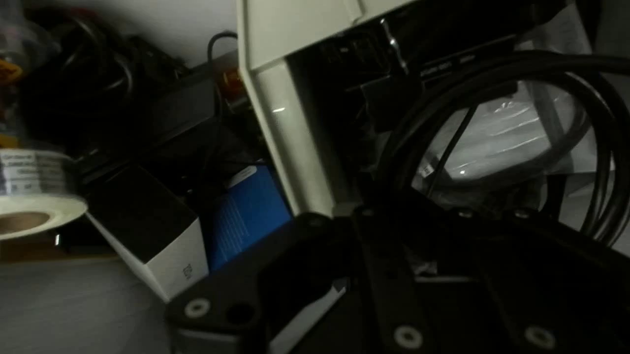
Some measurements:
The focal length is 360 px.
**Question:** What distance separates point [18, 231] from point [501, 314]?
1) 129 mm
2) 325 mm
3) 204 mm
4) 81 mm
**Answer:** 3

**Question:** Which of point [252, 323] and point [229, 129] is the camera farther from?
1) point [229, 129]
2) point [252, 323]
**Answer:** 1

**Question:** If I'm looking through this camera, how far away is point [18, 231]?
1) 242 mm
2) 172 mm
3) 122 mm
4) 341 mm
**Answer:** 2

**Question:** Estimate how far from the lens point [501, 314] is.
1) 35 mm
2) 16 mm
3) 73 mm
**Answer:** 3

**Question:** Between point [110, 156] and point [229, 129], what's the distance?
1) 159 mm
2) 85 mm
**Answer:** 2

**Question:** distance camera point [42, 325]
1) 456 mm
2) 108 mm
3) 175 mm
4) 282 mm
**Answer:** 4

